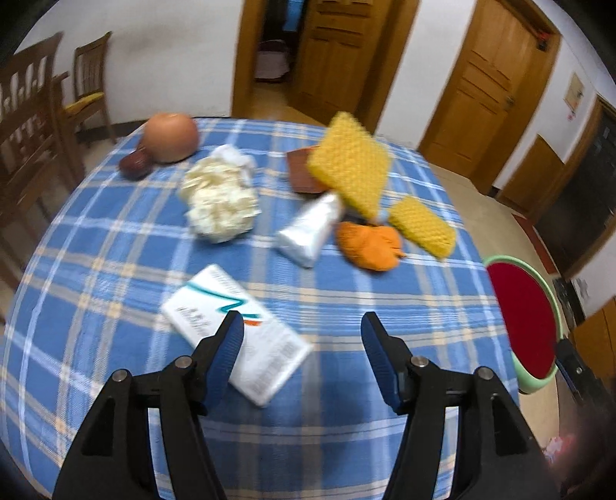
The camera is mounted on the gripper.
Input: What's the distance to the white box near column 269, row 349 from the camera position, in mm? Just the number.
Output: 128
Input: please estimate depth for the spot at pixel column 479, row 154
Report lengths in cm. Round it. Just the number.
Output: 165
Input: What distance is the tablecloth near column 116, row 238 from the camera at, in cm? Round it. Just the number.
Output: 17
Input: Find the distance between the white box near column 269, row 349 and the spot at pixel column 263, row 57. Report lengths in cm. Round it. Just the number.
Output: 339
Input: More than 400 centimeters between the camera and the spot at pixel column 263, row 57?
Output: No
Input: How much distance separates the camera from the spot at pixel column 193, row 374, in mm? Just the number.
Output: 69
